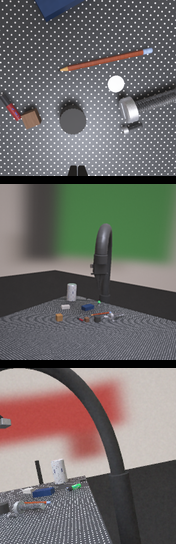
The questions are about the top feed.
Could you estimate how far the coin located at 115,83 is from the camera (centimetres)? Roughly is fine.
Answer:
29 centimetres.
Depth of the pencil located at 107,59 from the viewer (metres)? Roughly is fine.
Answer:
0.28 metres.
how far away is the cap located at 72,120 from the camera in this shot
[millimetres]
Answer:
258 millimetres.
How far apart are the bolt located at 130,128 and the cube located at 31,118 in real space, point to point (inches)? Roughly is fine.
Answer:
6 inches.
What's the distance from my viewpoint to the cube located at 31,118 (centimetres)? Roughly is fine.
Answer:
26 centimetres.
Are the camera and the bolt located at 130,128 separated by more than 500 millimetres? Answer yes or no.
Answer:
No.
